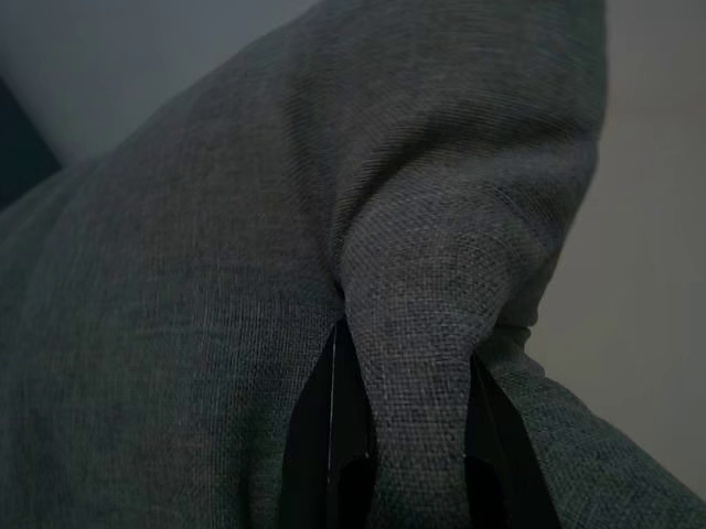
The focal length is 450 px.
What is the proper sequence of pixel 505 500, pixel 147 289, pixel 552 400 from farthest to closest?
pixel 147 289 > pixel 552 400 > pixel 505 500

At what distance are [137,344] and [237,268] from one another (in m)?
0.029

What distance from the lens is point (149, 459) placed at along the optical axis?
0.093 meters

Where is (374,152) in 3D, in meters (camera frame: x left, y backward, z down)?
(-0.005, -0.097, -0.023)

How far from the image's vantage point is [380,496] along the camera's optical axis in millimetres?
68

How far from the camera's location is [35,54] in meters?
0.882

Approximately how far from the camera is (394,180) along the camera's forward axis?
95 mm

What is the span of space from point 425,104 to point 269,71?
0.173 ft

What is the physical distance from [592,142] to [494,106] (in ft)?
0.096

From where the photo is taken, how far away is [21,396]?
0.117 metres

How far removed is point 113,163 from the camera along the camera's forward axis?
0.137 meters

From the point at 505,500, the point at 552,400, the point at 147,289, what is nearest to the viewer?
the point at 505,500

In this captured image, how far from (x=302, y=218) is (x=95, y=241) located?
61 mm

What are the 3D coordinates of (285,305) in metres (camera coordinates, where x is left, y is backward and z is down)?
(0.016, -0.103, 0.011)

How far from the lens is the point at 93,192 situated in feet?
0.443

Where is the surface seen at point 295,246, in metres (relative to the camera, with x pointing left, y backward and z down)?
(0.014, -0.110, -0.003)

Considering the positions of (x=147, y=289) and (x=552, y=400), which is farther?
(x=147, y=289)

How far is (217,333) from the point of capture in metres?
0.099

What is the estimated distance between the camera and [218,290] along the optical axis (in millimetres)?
105

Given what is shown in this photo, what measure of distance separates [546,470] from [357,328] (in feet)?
0.129

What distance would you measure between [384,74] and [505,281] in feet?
0.178

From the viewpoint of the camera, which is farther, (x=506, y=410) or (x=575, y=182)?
(x=575, y=182)

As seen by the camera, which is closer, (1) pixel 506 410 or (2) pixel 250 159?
(1) pixel 506 410
